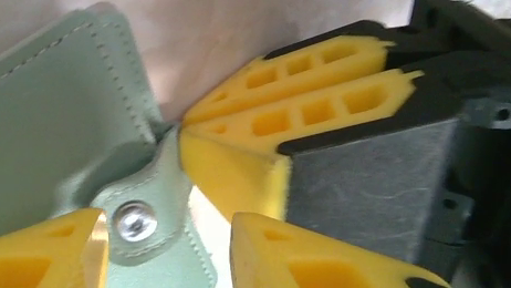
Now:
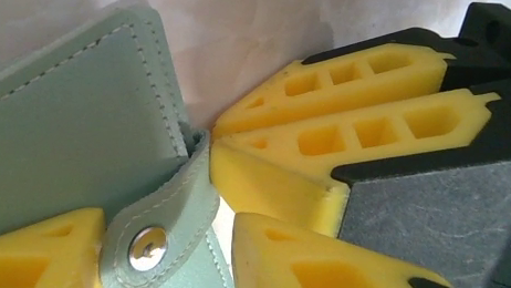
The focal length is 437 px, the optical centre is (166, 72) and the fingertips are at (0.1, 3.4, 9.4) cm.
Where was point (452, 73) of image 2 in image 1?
[392, 58]
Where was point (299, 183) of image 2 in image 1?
[249, 159]
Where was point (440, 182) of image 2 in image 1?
[367, 149]
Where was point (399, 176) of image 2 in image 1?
[332, 146]
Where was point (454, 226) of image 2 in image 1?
[384, 188]
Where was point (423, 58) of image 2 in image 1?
[367, 46]
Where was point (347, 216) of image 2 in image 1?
[293, 186]
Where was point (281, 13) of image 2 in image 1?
[238, 12]
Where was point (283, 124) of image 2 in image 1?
[241, 111]
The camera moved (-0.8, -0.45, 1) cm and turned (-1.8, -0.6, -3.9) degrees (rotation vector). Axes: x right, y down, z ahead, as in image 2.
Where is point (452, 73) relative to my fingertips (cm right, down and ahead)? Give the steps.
Same point in image 1: (392, 58)
Lens distortion: small
With the camera's turn undone = (392, 58) rotated by (1.8, 0.6, 3.9) degrees = (399, 60)
Disparity in x = 399 - 452 = -53 px
Pixels from centre = 399 - 166 = 233 px
Depth = (focal length × move right - pixels from centre × move ahead) / disparity = (437 × (-0.8) - 233 × 1) / (-53) = (-349.6 - 233) / (-53) = -582.6 / (-53) = 11.0 cm
Right of the camera = (x - centre x) × depth / focal length = (452 - 166) × 11.0 / 437 = 7.2 cm
Down from the camera = (y - centre y) × depth / focal length = (73 - 72) × 11.0 / 437 = 0.0 cm
Offset = (right, down, depth) - fingertips = (7.2, 0.0, 11.0) - (0.1, 3.4, 9.4) = (7.1, -3.4, 1.6) cm
Between the fingers? no
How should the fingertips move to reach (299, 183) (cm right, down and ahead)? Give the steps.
Same point in image 1: (249, 159)
Lens distortion: small
With the camera's turn undone = (249, 159) rotated by (1.8, 0.6, 3.9) degrees = (248, 151)
Disparity in x = 248 - 299 = -51 px
Pixels from centre = 248 - 166 = 82 px
Depth = (focal length × move right - pixels from centre × move ahead) / disparity = (437 × (-0.8) - 82 × 1) / (-51) = (-349.6 - 82) / (-51) = -431.6 / (-51) = 8.5 cm
Right of the camera = (x - centre x) × depth / focal length = (299 - 166) × 8.5 / 437 = 2.6 cm
Down from the camera = (y - centre y) × depth / focal length = (183 - 72) × 8.5 / 437 = 2.2 cm
Offset = (right, down, depth) - fingertips = (2.6, 2.2, 8.5) - (0.1, 3.4, 9.4) = (2.5, -1.2, -0.9) cm
Between the fingers? maybe
